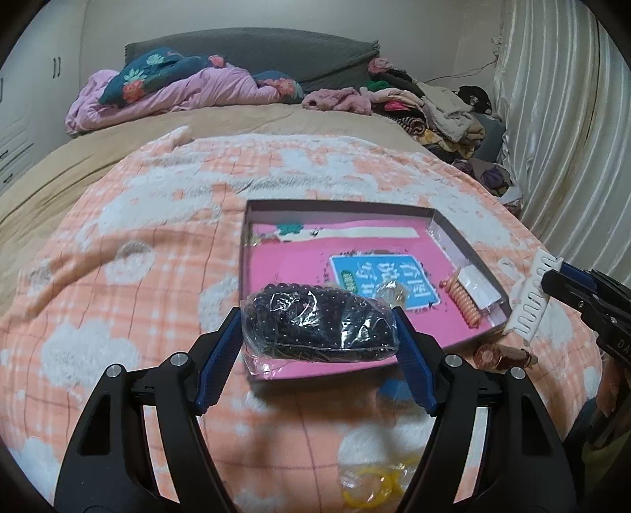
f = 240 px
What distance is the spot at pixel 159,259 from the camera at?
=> The camera is 242 millimeters from the spot at pixel 159,259.
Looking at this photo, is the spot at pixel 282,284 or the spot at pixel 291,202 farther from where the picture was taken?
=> The more distant is the spot at pixel 291,202.
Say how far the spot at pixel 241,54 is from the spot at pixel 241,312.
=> Close to 2039 millimeters.
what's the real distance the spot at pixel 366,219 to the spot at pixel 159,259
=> That's roughly 288 millimeters.
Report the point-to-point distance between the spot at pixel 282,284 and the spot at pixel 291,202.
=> Just about 222 millimeters.
